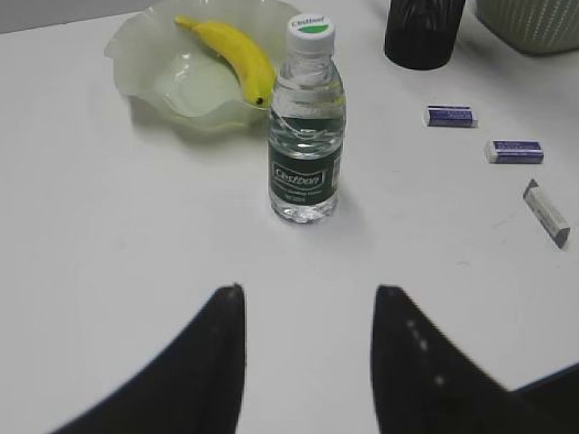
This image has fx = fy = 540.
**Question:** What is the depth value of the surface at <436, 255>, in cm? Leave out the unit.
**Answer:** 43.6

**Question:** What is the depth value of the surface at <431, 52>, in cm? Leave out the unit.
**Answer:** 57.7

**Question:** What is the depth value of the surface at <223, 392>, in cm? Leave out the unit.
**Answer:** 9.6

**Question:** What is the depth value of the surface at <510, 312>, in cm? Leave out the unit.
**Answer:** 40.4

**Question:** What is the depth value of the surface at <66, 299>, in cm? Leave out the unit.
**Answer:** 40.6

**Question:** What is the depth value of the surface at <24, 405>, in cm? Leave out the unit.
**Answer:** 35.8

